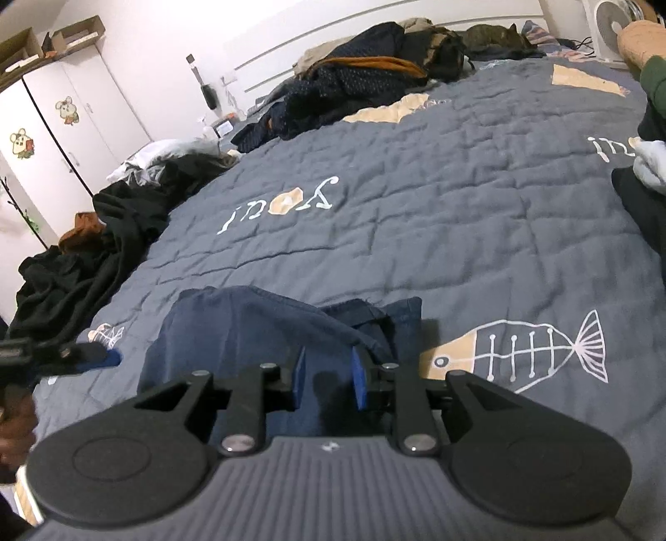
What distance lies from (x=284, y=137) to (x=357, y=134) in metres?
0.281

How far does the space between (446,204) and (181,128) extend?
7.978 ft

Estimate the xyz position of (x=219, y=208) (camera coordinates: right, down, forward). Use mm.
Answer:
(-213, -134, 561)

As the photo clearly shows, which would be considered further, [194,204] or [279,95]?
[279,95]

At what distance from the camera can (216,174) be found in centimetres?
76.7

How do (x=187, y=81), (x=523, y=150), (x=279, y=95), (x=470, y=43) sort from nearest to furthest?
(x=523, y=150)
(x=470, y=43)
(x=279, y=95)
(x=187, y=81)

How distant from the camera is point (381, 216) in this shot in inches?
13.20

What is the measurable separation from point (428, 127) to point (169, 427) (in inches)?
21.29

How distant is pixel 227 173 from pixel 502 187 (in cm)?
64.2

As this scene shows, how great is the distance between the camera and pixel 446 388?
0.260 ft

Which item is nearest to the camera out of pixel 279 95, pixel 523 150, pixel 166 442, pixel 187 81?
pixel 166 442

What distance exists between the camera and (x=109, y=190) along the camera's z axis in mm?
591

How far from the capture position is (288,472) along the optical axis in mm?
48

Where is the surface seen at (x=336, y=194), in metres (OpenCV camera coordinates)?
(0.009, -0.113, 0.411)

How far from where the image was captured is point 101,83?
1.628 m

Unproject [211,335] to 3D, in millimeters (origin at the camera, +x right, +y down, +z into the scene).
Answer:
(-79, 39, 194)

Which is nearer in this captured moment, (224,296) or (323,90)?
(224,296)

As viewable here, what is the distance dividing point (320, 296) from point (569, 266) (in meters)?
0.219

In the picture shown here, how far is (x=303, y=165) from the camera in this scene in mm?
545

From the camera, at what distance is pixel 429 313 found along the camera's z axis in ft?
0.719

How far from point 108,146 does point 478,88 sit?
8.189 ft

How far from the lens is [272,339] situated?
0.571 feet

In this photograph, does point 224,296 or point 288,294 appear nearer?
point 224,296
